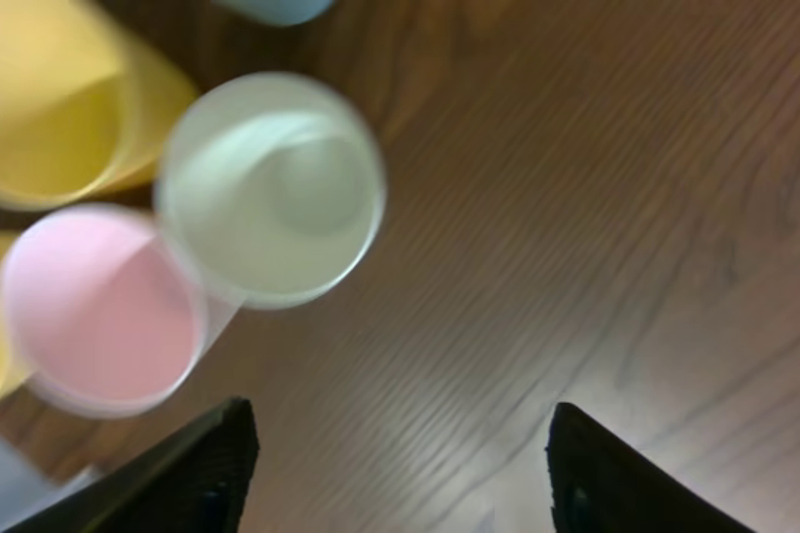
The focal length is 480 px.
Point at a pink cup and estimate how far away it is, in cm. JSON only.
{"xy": [101, 304], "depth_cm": 18.8}
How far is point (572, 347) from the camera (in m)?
0.25
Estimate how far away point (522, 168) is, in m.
0.24
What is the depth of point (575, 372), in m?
0.26
